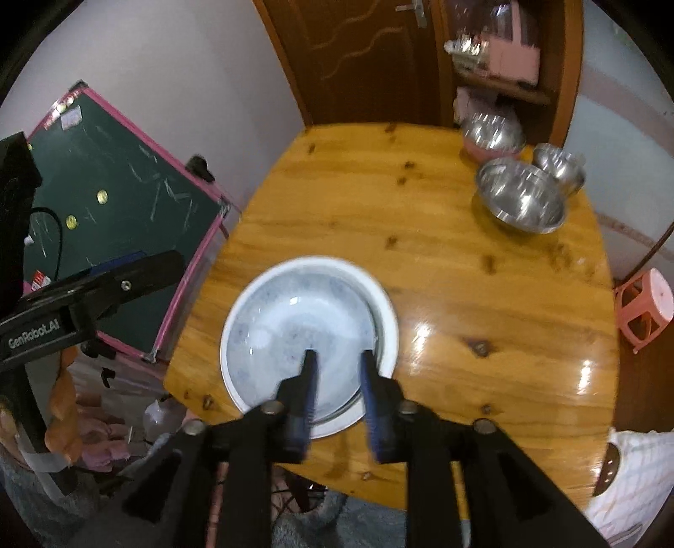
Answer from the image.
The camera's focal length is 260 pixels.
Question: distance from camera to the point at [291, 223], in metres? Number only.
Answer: 0.411

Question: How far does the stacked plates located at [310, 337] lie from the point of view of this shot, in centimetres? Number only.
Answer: 29.8

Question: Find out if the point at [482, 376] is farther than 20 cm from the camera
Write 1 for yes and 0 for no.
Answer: 1

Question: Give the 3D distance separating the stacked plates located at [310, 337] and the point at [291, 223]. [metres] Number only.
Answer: 0.206

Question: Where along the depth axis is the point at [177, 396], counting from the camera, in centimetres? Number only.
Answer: 31.9

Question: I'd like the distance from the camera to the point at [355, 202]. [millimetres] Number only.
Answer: 398

